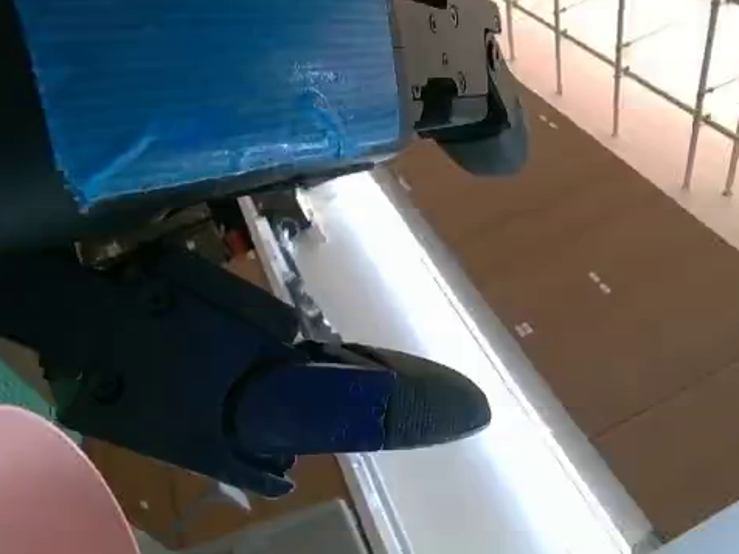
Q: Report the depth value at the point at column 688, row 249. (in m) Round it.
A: 2.2
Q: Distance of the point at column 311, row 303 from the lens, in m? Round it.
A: 2.7
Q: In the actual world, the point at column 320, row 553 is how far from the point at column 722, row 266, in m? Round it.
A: 1.7
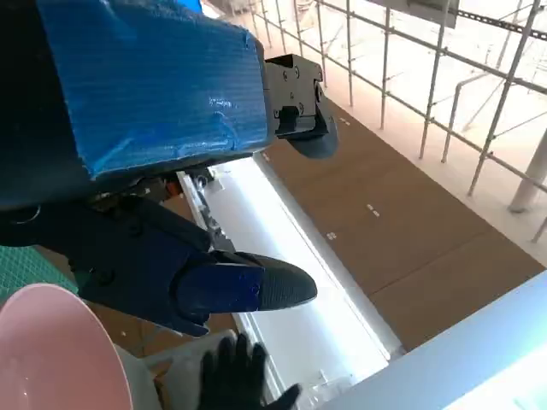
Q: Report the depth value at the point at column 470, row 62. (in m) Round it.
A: 2.5
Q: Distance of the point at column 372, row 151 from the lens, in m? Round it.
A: 2.7
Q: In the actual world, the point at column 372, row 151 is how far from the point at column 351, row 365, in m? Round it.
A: 1.6
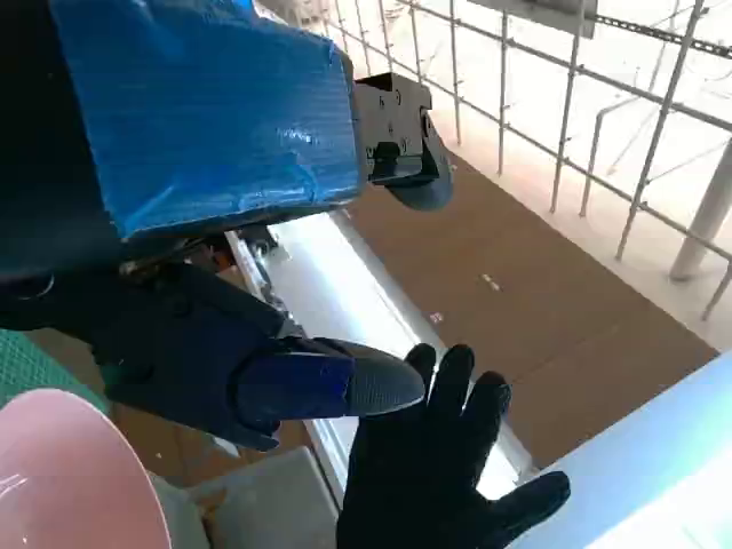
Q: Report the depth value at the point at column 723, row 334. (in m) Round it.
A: 2.1
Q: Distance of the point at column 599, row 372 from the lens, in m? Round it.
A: 1.9
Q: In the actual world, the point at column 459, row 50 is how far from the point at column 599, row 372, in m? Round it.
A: 2.7
